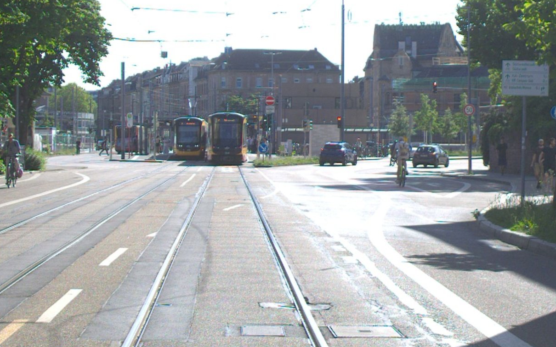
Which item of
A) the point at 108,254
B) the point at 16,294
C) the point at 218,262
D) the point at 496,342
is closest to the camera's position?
the point at 496,342

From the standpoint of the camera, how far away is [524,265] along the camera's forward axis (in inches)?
842

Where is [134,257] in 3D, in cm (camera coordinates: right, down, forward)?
(-188, 110, 2069)

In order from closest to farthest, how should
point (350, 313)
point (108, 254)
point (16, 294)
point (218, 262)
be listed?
point (350, 313)
point (16, 294)
point (218, 262)
point (108, 254)

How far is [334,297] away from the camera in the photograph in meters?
16.0

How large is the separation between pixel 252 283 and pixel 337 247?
6.09m

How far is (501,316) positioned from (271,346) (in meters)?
3.41

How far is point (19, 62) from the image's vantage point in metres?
69.7

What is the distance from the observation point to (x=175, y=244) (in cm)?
2397

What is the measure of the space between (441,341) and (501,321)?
1831 millimetres

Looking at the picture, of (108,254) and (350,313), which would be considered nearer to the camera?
(350,313)

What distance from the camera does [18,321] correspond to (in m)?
13.6

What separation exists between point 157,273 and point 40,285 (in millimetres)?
1830

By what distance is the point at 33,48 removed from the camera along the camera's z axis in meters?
72.5

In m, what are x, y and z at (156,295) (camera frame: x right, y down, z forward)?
(-1.26, 1.26, 16.32)

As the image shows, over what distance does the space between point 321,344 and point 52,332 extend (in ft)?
7.25

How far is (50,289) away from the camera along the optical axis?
1664 cm

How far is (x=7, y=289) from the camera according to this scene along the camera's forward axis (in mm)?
16610

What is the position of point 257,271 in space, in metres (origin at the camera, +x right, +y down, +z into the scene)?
(-0.25, 1.17, 18.99)

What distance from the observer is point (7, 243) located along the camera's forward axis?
2356 cm

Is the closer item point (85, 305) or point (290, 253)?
point (85, 305)

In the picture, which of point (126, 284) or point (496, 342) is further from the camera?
point (126, 284)

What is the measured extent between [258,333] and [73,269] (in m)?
6.53
